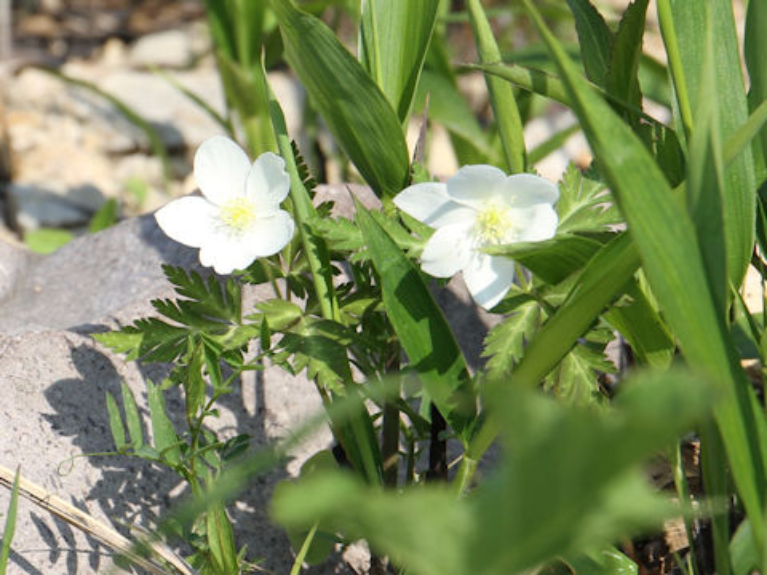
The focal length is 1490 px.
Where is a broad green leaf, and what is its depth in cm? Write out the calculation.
Position in the image: (421, 328)
Endpoints: (358, 205), (470, 433)
Apparent size = √((470 - 358)² + (433 - 205)²) = 254 px
Real size ≈ 8.0 cm
Depth = focal length · real size / apparent size = 1490 · 8.0 / 254 = 46.9 cm
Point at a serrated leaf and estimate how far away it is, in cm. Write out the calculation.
Position in the image: (512, 337)
Endpoints: (489, 374), (534, 301)
Apparent size = √((534 - 489)² + (374 - 301)²) = 86 px
Real size ≈ 2.6 cm
Depth = focal length · real size / apparent size = 1490 · 2.6 / 86 = 45.0 cm
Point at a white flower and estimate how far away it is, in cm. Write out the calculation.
Position in the image: (480, 224)
Endpoints: (424, 248), (558, 197)
Apparent size = √((558 - 424)² + (248 - 197)²) = 143 px
Real size ≈ 4.5 cm
Depth = focal length · real size / apparent size = 1490 · 4.5 / 143 = 46.9 cm
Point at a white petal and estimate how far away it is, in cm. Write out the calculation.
Position in the image: (432, 205)
Endpoints: (397, 195), (473, 216)
Apparent size = √((473 - 397)² + (216 - 195)²) = 79 px
Real size ≈ 2.5 cm
Depth = focal length · real size / apparent size = 1490 · 2.5 / 79 = 47.2 cm
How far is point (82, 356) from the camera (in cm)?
56.3
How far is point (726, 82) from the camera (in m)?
0.493
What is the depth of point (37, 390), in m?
0.546
